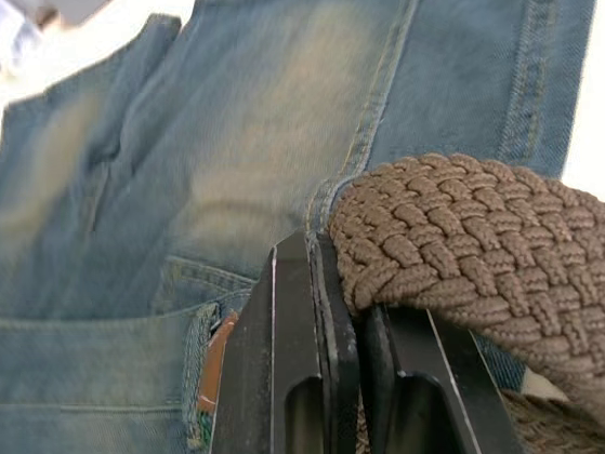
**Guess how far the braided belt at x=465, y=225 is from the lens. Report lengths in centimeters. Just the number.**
6.3

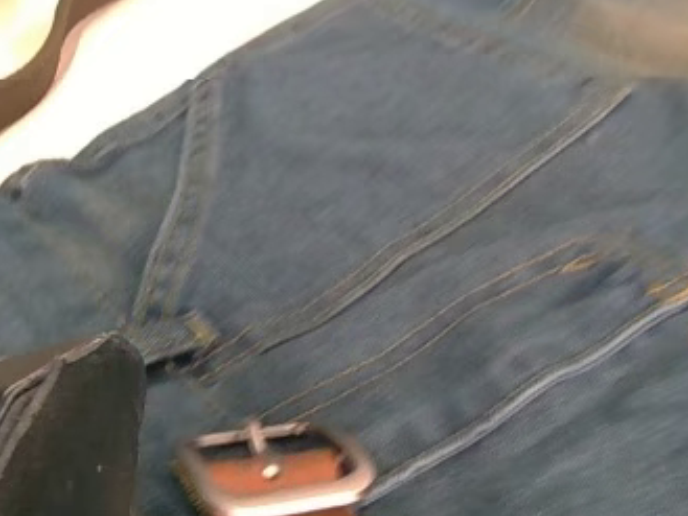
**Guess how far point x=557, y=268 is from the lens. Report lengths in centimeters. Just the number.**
25.4

